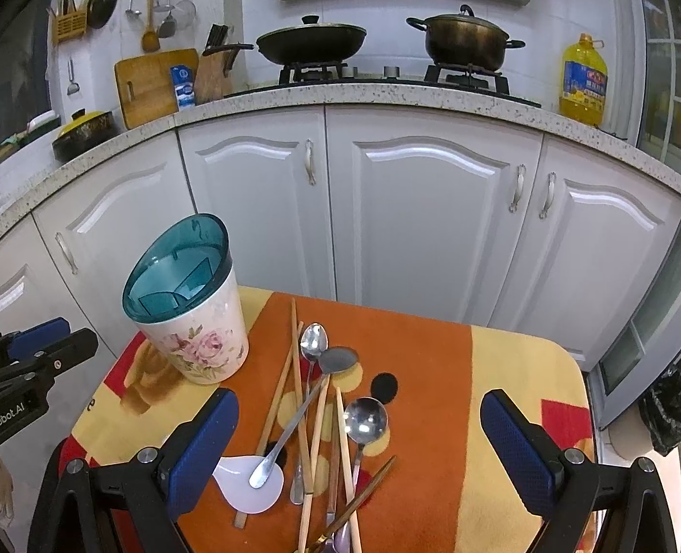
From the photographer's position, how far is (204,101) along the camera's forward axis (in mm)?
919

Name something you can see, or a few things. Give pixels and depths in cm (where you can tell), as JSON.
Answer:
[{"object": "pot", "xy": [465, 38]}, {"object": "black bin bag", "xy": [668, 410]}, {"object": "cutting board", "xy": [156, 84]}, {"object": "white plastic spoon", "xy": [250, 485], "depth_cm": 19.4}, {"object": "oil bottle", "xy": [584, 82]}, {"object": "wok", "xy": [311, 43]}]

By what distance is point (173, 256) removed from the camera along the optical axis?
0.294 m

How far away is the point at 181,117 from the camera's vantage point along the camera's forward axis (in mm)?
630

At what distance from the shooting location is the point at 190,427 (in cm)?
7.7

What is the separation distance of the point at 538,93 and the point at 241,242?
1149mm

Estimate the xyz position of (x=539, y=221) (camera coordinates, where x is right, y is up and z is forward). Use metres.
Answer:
(0.426, 0.131, 0.533)

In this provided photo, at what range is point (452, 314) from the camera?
30.48 inches

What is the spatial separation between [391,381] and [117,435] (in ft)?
1.042

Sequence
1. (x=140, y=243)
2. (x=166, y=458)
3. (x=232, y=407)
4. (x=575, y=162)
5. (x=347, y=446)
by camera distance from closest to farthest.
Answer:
1. (x=166, y=458)
2. (x=232, y=407)
3. (x=347, y=446)
4. (x=575, y=162)
5. (x=140, y=243)

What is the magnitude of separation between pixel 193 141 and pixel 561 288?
1.038 m

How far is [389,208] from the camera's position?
653 millimetres

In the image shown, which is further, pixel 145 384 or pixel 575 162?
pixel 575 162

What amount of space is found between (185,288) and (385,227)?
49.4 cm

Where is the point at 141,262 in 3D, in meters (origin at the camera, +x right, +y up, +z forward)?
(-0.210, 0.021, 0.265)

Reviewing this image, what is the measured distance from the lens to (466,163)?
53.0cm

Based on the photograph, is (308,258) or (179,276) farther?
(308,258)

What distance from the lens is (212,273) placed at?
29.6cm
